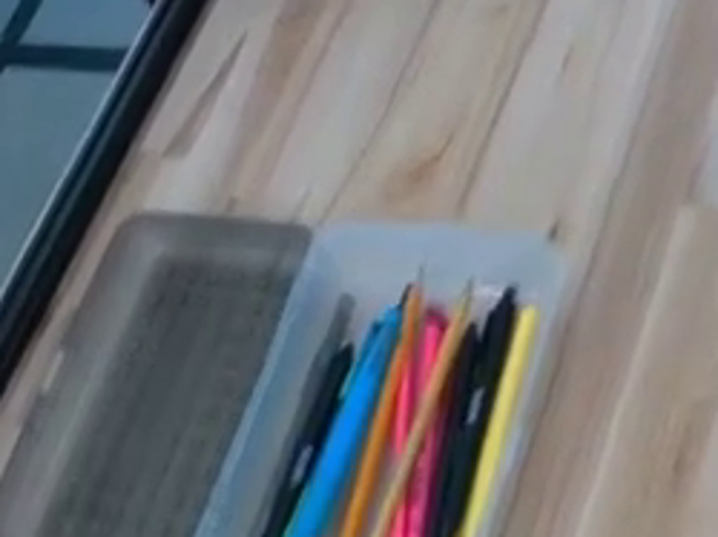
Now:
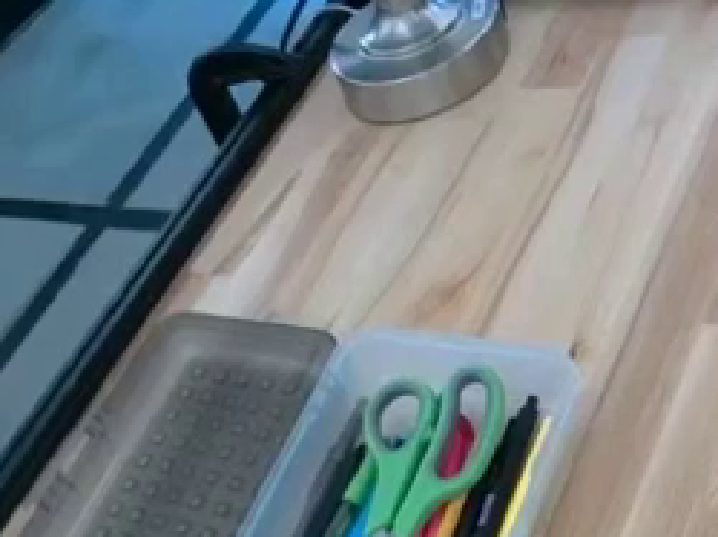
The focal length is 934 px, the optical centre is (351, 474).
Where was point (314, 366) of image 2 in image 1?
[287, 258]
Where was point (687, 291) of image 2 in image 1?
[664, 169]
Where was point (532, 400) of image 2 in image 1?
[510, 291]
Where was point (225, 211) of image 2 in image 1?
[168, 82]
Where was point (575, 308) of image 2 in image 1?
[551, 189]
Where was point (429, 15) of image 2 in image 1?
out of view
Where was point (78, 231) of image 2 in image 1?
out of view
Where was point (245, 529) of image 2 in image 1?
[239, 441]
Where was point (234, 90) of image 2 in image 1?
out of view
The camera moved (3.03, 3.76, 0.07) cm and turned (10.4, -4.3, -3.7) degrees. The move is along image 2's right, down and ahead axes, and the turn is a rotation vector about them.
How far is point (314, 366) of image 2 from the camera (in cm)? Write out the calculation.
Same point in image 1: (287, 258)
Lens distortion: small
Corrected for the turn = (287, 258) rotated by (-10.4, 4.3, 3.7) degrees = (366, 430)
Parallax in y = 430 - 366 = 64 px
Pixels from centre = 430 - 474 = -44 px
Depth = (focal length · move down - pixels from centre · move ahead) / parallax = (934 · 3.76 - (-44) · 0.07) / 64 = (3511.84 - (-3.08)) / 64 = 3514.92 / 64 = 54.9 cm
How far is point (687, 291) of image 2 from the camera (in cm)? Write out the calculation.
Same point in image 1: (664, 169)
Lens distortion: small
Corrected for the turn = (664, 169) rotated by (-10.4, 4.3, 3.7) degrees = (744, 364)
Parallax in y = 364 - 291 = 73 px
Pixels from centre = 364 - 474 = -110 px
Depth = (focal length · move down - pixels from centre · move ahead) / parallax = (934 · 3.76 - (-110) · 0.07) / 73 = (3511.84 - (-7.7)) / 73 = 3519.54 / 73 = 48.2 cm
